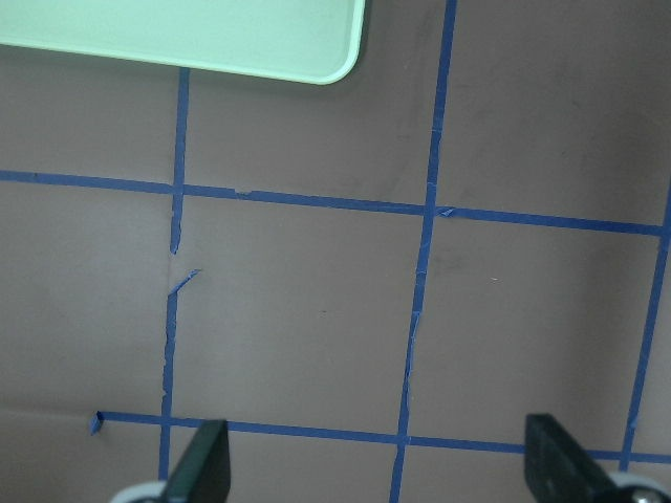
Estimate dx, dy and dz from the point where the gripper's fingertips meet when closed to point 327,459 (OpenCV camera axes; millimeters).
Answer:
(-22, 156, 344)

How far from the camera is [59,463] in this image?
19.83 inches

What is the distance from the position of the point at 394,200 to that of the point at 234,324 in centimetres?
20.0

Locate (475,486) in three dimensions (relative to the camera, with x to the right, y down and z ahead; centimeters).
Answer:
(14.6, 24.6, 51.0)

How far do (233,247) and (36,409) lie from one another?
265 mm

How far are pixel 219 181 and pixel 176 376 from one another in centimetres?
20.1

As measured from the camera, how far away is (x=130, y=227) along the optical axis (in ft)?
1.547

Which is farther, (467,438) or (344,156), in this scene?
(467,438)

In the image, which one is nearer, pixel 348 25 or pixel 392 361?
pixel 348 25

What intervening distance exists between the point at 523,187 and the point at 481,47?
0.446ft

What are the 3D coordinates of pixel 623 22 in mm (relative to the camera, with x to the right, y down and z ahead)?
(265, -214, 447)

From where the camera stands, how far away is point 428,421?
499 millimetres

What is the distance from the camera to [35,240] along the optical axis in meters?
0.473

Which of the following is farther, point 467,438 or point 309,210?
point 467,438

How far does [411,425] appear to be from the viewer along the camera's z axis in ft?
1.640

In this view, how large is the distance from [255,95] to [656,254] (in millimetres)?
419

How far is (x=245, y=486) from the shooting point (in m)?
0.508

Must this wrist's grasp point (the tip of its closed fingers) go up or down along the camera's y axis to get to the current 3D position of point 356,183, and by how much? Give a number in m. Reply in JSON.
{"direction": "up", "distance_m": 0.124}

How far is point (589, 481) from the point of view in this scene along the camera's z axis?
110mm

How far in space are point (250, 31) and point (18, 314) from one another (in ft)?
1.173

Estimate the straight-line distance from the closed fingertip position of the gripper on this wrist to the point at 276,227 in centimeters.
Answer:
33.0

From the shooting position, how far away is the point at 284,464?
0.505 meters

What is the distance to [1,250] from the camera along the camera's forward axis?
0.474 metres

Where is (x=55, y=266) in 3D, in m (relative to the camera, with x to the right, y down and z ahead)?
(-0.276, 0.013, 0.477)

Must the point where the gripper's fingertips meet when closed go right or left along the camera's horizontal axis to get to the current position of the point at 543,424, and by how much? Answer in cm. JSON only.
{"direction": "right", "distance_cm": 4.6}
